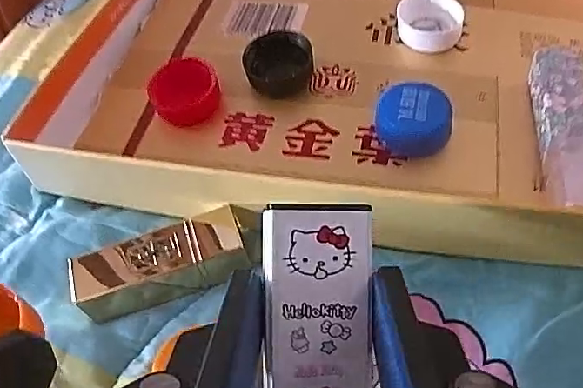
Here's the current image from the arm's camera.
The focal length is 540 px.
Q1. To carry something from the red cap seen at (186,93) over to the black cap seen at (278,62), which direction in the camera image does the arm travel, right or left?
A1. Right

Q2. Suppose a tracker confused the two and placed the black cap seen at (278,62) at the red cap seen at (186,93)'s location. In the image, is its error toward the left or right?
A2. Left

